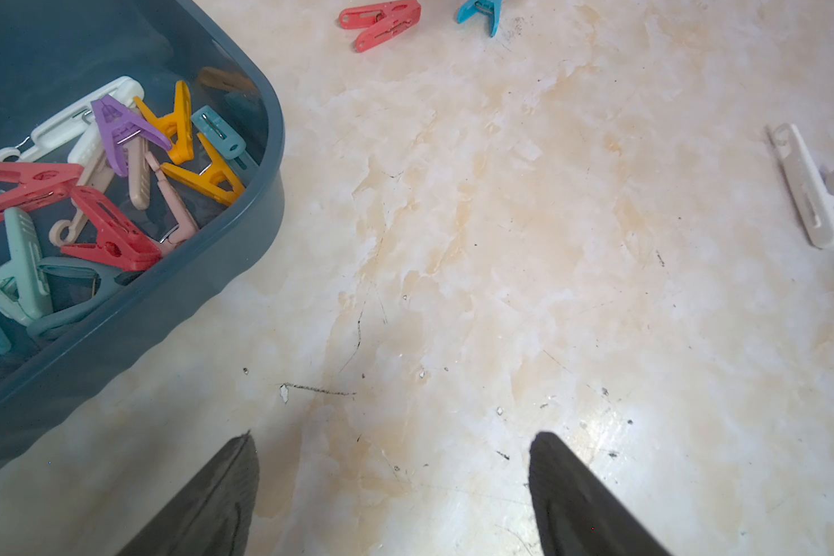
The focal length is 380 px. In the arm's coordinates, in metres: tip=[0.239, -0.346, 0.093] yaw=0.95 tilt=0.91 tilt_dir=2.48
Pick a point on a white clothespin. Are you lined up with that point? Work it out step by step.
White clothespin: pixel (814, 196)
Where the gripper would land if it went straight down: (375, 451)
Offset right in the image ≈ 0.263 m
Offset up in the image ≈ 0.127 m
Image right, in the arm's axes = (cos(yaw), sin(yaw)) = (cos(0.95), sin(0.95)) = (0.582, 0.813)
Image up, in the arm's axes = (-sin(yaw), cos(yaw)) = (-0.813, 0.582)
Move = offset right · image right + offset up · image up = 0.263 · (0.582, 0.813) + 0.127 · (-0.813, 0.582) = (0.050, 0.288) m
Goal = tip + move = (0.239, -0.346) + (0.050, 0.288) = (0.289, -0.058) m
Length of the move = √(0.050² + 0.288²) = 0.292 m
Lined up (within 0.02 m)? 0.292 ≥ 0.02, so no
